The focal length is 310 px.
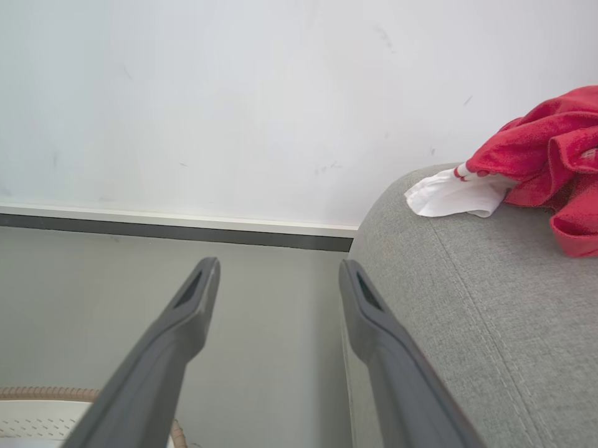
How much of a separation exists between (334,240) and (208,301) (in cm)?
61.7

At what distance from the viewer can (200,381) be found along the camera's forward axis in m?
0.450

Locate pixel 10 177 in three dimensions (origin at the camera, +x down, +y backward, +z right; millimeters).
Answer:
(-107, -643, -647)

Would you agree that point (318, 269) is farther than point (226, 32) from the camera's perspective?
Yes

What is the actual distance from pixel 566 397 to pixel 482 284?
7.8 centimetres

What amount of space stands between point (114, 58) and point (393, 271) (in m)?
0.559

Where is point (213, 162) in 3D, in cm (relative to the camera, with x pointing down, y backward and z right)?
(-12.2, -61.1, -17.0)

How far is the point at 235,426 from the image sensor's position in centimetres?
40.3

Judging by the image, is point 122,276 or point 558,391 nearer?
point 558,391

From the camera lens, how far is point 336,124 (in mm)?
560

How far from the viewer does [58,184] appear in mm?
649

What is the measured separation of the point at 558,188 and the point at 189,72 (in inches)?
20.80

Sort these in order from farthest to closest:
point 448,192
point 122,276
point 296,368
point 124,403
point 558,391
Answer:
point 122,276, point 296,368, point 448,192, point 558,391, point 124,403

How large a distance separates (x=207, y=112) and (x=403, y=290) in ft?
1.545

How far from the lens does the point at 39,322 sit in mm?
509

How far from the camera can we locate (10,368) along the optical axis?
435 mm

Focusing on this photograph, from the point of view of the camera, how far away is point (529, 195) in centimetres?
22.5

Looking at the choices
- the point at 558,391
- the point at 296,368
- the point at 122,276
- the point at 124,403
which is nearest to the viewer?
the point at 124,403

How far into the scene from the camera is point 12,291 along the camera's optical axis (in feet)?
1.835

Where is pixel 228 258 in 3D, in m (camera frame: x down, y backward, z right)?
(0.077, -0.682, -0.161)

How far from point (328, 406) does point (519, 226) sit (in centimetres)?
36.1

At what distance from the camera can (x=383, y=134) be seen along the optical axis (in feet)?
1.863

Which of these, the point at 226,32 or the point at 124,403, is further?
the point at 226,32
